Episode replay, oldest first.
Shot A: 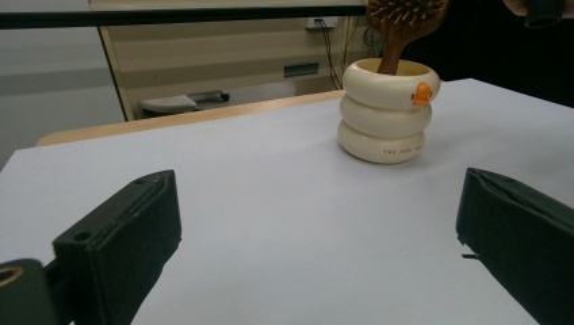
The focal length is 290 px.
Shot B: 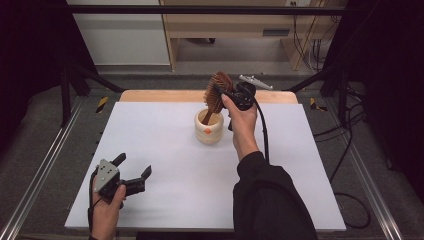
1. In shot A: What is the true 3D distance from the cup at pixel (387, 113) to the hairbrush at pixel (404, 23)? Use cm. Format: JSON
{"value_cm": 9.2}
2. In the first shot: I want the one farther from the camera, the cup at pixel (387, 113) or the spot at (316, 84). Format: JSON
{"value": "spot at (316, 84)"}
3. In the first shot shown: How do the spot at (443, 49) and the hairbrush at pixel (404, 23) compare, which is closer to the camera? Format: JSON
{"value": "hairbrush at pixel (404, 23)"}
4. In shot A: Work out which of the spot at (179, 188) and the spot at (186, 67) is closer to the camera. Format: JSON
{"value": "spot at (179, 188)"}
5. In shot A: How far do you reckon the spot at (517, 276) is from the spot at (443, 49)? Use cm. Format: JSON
{"value_cm": 138.2}
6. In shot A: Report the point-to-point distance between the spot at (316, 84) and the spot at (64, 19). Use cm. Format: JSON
{"value_cm": 115.2}
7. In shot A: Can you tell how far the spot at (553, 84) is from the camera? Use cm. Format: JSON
{"value_cm": 83.5}
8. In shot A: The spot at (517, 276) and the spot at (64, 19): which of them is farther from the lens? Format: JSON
{"value": "spot at (64, 19)"}
